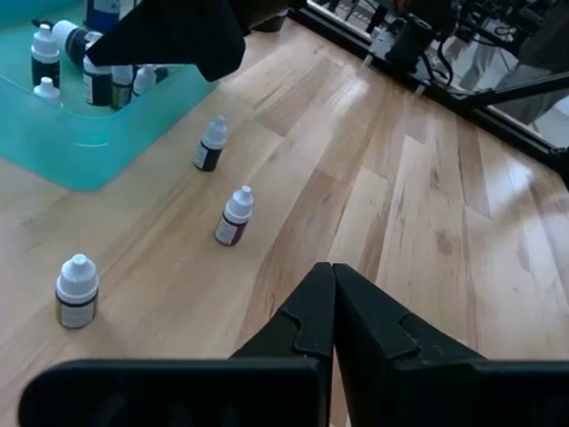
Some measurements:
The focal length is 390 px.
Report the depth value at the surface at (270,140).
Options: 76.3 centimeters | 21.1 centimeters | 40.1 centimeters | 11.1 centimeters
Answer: 40.1 centimeters
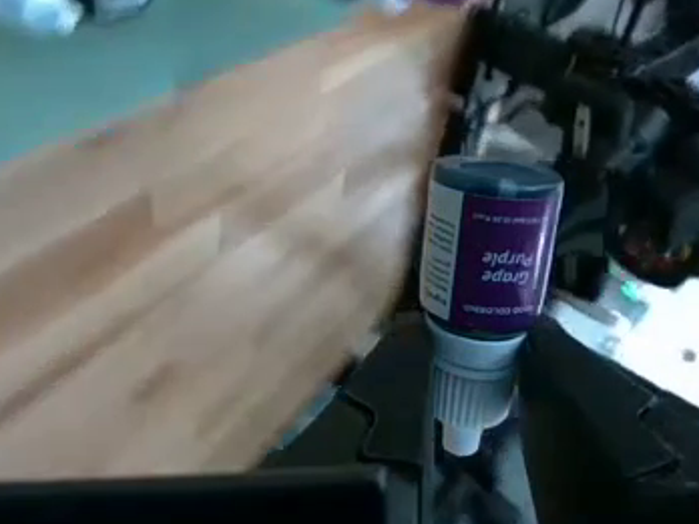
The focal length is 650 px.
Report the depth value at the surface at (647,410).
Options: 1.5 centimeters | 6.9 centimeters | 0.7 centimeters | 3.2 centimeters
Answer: 6.9 centimeters
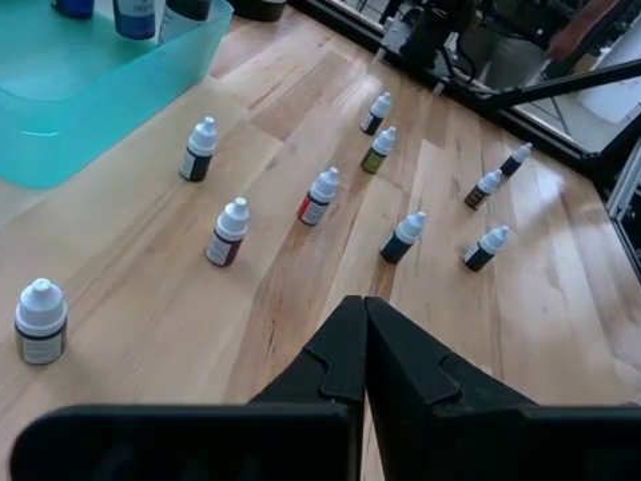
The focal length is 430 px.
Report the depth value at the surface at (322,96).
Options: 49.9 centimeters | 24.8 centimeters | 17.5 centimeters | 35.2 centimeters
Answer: 49.9 centimeters
